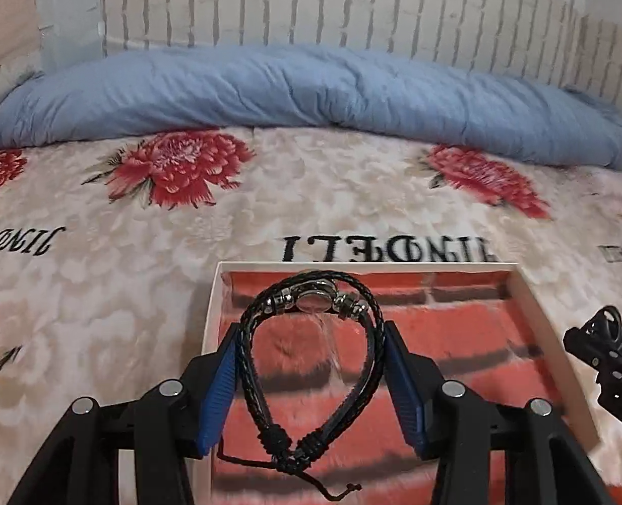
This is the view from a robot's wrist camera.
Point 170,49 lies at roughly 0.673 meters from the camera.
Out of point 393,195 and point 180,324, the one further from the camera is point 393,195.
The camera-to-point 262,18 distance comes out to 0.757 meters.
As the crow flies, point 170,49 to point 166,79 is 0.277 meters.
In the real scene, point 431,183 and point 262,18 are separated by 0.751 meters, point to point.
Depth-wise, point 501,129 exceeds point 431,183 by 0.100 meters.
